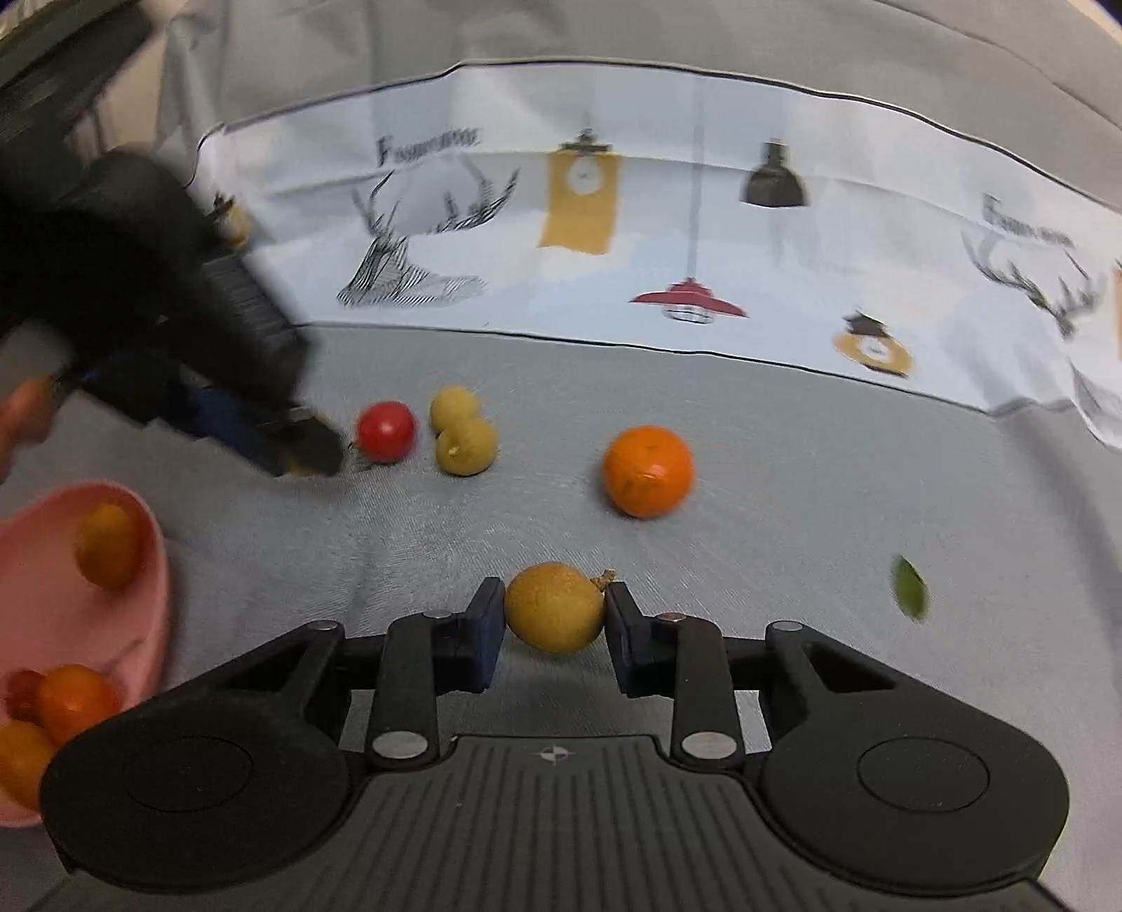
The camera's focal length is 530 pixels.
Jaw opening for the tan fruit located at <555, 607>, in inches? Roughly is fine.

~1 inch

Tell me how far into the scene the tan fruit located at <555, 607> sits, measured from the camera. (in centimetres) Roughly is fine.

~12 centimetres

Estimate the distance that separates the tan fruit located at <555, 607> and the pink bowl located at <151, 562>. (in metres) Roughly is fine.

~0.20 metres

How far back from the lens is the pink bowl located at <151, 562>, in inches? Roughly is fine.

~7 inches

